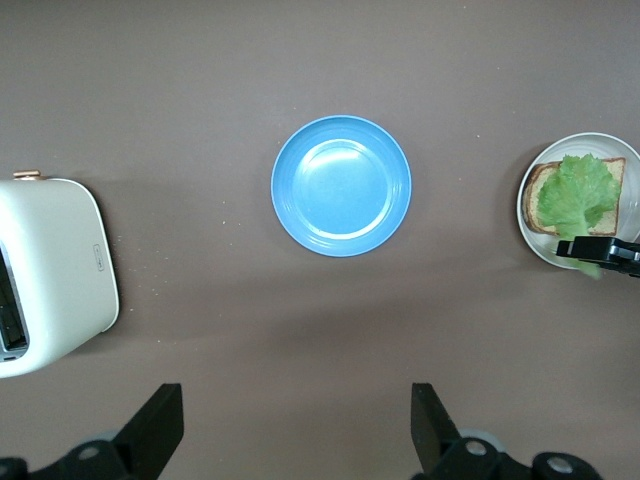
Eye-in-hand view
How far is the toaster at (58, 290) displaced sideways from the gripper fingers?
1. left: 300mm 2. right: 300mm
1
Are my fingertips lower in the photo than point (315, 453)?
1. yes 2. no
2
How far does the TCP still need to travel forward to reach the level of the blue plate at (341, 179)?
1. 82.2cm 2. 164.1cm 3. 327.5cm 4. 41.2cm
4
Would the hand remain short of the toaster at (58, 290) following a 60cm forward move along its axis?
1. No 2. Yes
1
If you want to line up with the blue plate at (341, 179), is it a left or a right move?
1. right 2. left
1
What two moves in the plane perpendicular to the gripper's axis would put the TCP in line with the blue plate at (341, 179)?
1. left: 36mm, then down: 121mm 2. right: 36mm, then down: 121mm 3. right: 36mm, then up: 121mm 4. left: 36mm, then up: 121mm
3
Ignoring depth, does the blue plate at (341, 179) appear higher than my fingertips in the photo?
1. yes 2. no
1
